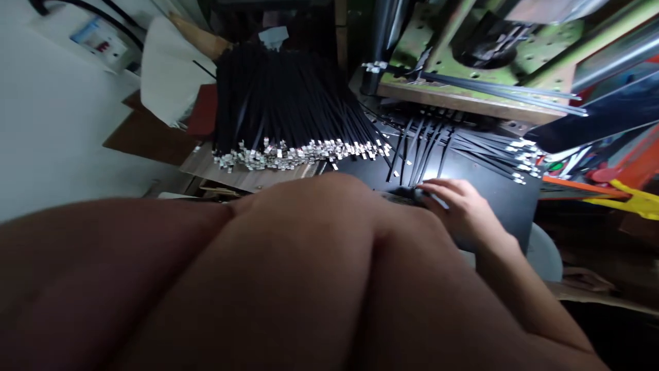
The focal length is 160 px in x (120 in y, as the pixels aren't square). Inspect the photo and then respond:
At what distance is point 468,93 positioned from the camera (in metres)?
0.231

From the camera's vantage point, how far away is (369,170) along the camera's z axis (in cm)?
34.0

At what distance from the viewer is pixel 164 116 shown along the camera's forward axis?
55.2cm

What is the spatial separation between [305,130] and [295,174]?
0.386ft

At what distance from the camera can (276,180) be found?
0.337 m

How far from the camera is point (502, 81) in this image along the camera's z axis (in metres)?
0.232

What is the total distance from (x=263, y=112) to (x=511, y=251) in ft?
1.499

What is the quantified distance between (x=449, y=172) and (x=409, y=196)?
10.9cm

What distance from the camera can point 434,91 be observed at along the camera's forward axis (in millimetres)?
235

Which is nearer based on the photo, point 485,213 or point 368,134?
point 485,213

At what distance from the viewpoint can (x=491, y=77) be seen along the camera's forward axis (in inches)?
9.24

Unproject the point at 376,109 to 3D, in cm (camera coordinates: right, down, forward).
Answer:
(9.4, -22.6, 37.2)

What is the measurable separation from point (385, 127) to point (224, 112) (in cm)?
32.9

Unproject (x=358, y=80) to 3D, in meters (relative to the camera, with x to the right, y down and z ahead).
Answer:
(0.056, -0.334, 0.395)

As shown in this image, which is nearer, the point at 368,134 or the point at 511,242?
the point at 511,242

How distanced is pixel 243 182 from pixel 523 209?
566mm

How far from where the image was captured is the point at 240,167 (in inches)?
13.74

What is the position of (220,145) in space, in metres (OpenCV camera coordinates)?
(-0.221, -0.097, 0.306)

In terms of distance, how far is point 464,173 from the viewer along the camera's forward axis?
0.332 m

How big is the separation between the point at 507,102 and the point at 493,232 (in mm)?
237
